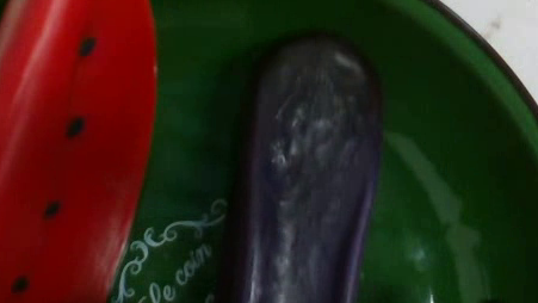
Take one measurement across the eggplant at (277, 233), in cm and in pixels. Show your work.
Physical size ≈ 3.6 cm
Endpoints: (227, 225), (363, 249)
Size in pixels = √((363 - 227)² + (249 - 225)²) = 138 px
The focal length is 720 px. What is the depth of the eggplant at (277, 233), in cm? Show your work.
Depth = focal length · physical size / size in pixels = 720 · 3.6 / 138 = 18.8 cm
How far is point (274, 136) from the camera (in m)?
0.186
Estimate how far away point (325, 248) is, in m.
0.185
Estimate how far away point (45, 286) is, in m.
0.161
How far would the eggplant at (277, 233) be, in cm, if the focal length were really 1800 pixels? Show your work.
Depth = focal length · physical size / size in pixels = 1800 · 3.6 / 138 = 47.0 cm
